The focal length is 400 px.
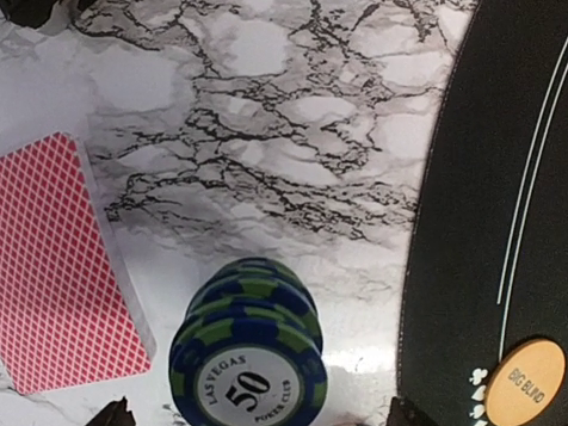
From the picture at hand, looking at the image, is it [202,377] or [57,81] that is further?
[57,81]

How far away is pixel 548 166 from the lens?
0.485 feet

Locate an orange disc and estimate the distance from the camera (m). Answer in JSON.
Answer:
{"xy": [524, 381], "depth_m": 0.160}

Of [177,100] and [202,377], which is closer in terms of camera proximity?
[202,377]

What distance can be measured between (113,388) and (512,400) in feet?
0.605

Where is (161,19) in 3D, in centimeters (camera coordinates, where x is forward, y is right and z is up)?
(12.8, -4.3, 6.9)

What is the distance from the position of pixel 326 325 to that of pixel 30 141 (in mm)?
134

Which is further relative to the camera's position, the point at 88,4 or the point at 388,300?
the point at 388,300

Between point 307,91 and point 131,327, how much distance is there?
0.334ft

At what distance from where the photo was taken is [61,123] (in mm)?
130

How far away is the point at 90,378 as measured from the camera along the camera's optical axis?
0.128m

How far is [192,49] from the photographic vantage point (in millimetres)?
131

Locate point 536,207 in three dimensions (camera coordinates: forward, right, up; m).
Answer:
(0.150, 0.108, 0.003)

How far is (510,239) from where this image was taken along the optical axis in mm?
151

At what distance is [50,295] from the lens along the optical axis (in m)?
0.122

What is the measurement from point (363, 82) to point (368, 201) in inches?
1.68

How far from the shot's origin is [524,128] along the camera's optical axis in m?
0.144

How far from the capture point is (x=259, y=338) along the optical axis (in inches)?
3.59
